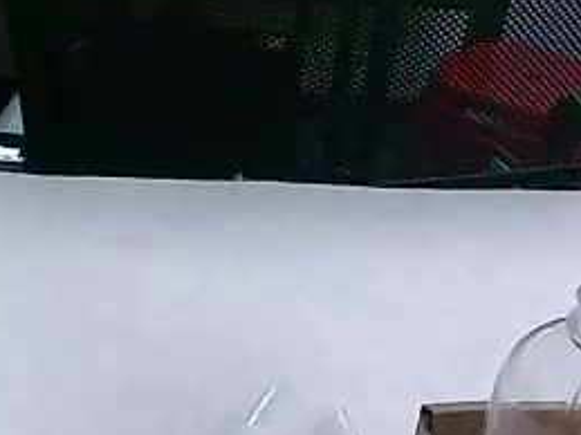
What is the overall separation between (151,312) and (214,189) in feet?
0.36

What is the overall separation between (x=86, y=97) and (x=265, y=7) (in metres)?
0.14

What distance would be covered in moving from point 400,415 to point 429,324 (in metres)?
0.06

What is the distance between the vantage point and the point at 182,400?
36.8cm

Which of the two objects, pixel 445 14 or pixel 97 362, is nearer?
pixel 97 362

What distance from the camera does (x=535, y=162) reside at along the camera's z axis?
2.365 ft

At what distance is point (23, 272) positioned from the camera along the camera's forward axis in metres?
0.43

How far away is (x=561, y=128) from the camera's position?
2.312 ft

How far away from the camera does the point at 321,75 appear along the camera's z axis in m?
0.68

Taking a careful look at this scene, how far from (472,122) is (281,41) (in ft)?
0.47

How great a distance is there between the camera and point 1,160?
0.79 m

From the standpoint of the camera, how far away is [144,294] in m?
0.42

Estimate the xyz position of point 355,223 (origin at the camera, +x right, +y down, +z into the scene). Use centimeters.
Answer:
(3.2, 0.3, 49.4)

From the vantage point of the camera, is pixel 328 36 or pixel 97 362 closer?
pixel 97 362

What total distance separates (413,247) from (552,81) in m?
0.25

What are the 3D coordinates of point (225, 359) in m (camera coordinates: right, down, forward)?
(-0.025, 0.056, 0.392)

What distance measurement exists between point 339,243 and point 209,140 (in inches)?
10.02

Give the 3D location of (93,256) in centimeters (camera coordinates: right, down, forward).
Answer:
(-8.8, 1.7, 44.7)

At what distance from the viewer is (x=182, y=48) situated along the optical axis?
2.187ft

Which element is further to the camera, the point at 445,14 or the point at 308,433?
the point at 445,14

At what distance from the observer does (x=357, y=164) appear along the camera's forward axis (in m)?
0.72
